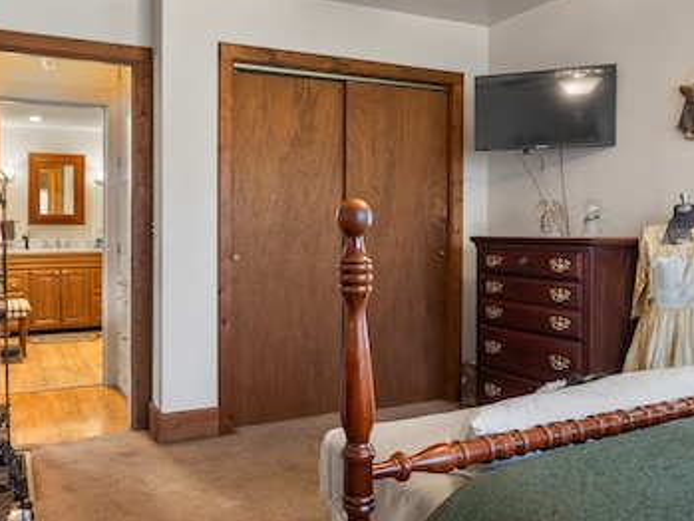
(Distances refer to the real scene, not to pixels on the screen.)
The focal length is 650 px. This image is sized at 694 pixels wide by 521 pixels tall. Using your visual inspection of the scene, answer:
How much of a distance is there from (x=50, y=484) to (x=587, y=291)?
8.74 feet

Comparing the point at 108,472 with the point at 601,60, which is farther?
the point at 601,60

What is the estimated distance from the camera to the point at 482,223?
179 inches

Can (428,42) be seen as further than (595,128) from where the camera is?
Yes

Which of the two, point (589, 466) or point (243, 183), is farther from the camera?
point (243, 183)

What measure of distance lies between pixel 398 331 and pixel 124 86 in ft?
8.23

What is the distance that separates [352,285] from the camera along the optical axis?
116 centimetres

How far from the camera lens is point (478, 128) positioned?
398 centimetres

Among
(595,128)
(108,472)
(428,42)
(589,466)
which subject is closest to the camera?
(589,466)

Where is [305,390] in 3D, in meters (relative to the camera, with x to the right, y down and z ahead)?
(-0.26, 0.80, 3.94)

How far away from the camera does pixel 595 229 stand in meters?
3.69

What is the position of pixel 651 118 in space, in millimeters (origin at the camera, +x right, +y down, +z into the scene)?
(1569, -735, 3513)

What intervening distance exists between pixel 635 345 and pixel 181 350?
2.29m

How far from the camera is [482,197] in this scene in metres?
4.54

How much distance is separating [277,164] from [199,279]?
841mm

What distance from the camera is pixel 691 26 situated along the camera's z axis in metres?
3.31

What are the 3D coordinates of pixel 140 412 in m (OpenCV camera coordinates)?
(-1.21, 0.89, 3.66)

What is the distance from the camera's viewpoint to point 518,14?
4.27m

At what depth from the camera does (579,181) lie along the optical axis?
392 centimetres

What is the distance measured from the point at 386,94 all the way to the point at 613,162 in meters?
1.41

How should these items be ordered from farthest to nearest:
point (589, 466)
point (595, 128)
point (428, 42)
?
point (428, 42), point (595, 128), point (589, 466)

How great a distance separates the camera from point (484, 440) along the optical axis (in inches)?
48.0

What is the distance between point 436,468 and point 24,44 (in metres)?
3.16
